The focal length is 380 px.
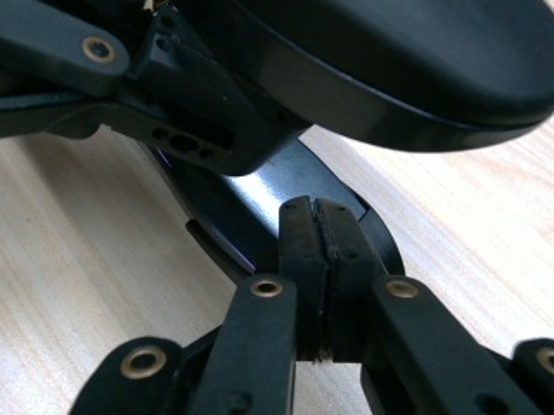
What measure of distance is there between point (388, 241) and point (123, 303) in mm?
81

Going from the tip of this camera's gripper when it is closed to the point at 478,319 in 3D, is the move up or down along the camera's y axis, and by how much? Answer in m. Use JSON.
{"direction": "down", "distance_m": 0.031}

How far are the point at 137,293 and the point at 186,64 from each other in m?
0.072

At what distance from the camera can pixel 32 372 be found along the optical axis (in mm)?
102

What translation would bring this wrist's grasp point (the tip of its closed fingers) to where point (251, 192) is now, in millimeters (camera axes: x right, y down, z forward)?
(-17, -11, 9)

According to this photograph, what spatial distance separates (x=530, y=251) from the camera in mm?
142

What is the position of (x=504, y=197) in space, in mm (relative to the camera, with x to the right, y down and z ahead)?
(93, -4, 153)

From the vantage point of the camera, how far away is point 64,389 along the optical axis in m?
0.101

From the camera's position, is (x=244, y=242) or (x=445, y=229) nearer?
(x=244, y=242)

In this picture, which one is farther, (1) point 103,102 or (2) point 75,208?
(2) point 75,208

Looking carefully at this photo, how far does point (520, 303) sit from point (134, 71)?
0.465 feet

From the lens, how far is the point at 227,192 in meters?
0.120

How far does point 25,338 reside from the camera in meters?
0.106

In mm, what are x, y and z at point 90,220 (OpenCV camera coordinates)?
(-62, 4, 126)

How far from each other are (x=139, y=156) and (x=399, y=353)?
118 mm

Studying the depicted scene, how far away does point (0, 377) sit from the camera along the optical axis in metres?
0.101

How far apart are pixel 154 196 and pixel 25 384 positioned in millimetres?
66

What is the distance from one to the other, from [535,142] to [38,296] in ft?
0.681

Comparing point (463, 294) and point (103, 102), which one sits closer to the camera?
point (103, 102)

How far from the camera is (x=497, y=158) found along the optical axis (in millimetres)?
164

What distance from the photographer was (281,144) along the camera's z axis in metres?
0.092

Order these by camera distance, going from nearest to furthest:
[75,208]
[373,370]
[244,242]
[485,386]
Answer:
[485,386] → [373,370] → [244,242] → [75,208]

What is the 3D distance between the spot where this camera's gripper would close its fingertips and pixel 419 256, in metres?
0.049

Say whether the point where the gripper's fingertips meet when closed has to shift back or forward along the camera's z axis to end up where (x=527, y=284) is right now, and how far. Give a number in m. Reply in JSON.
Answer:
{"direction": "forward", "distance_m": 0.023}

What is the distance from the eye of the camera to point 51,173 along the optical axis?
0.435 ft

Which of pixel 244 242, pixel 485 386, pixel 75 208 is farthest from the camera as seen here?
pixel 75 208

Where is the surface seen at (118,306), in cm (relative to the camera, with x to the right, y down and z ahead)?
(-4.8, 3.0, 11.4)
